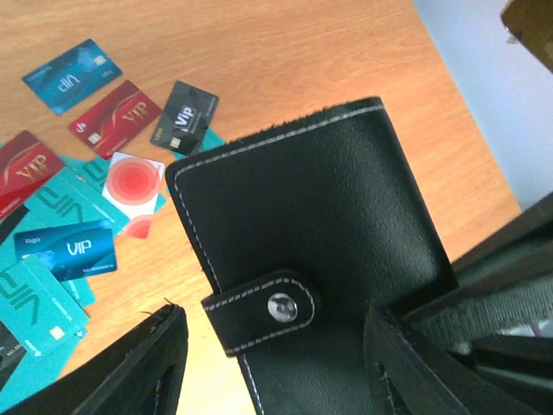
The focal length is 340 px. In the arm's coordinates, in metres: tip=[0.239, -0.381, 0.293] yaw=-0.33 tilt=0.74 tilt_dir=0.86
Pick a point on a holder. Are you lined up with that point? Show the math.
Holder: at (302, 208)
Where the gripper would land, going straight down: (275, 324)
Offset right in the image ≈ 0.004 m
Offset up in the image ≈ 0.031 m
Image right, in the arm's axes = (cos(yaw), sin(yaw)) = (cos(-0.33), sin(-0.33)) = (0.946, -0.324)
Image up, in the arm's axes = (-sin(yaw), cos(yaw)) = (0.324, 0.946)
Move = offset right * image right + offset up * image up = 0.004 * (0.946, -0.324) + 0.031 * (0.324, 0.946) = (0.014, 0.028) m
New position = tip + move = (0.239, -0.381) + (0.014, 0.028) = (0.253, -0.353) m
Length of the move = sqrt(0.014^2 + 0.028^2) = 0.031 m
Lined up (within 0.02 m)? 0.031 >= 0.02, so no
